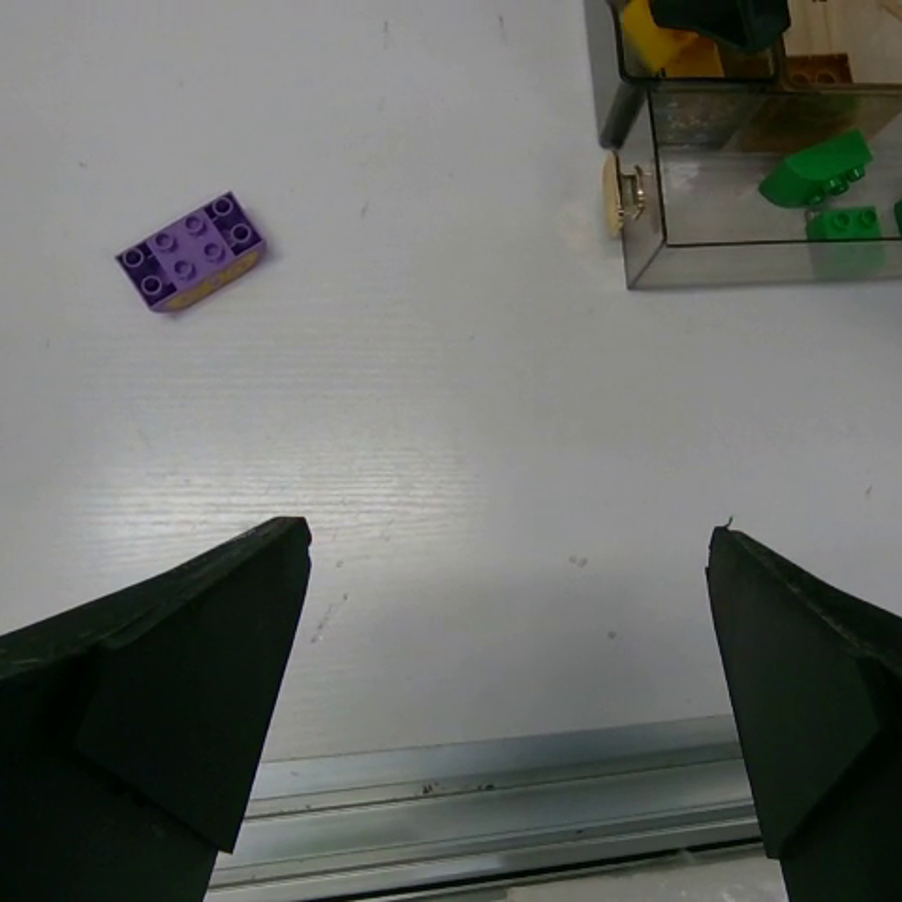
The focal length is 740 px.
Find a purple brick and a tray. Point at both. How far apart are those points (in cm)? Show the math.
Purple brick: pixel (190, 248), depth ≈ 35.0 cm
Tray: pixel (835, 267), depth ≈ 38.8 cm
Offset across the image ≈ 32.3 cm
Depth offset = 38.8 − 35.0 = 3.8 cm
Total distance = √(offset across the image² + depth offset²) = √(32.3² + 3.8²) = 32.5 cm
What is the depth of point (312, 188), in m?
0.381
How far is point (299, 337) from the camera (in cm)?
37.0
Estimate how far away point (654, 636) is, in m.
0.373
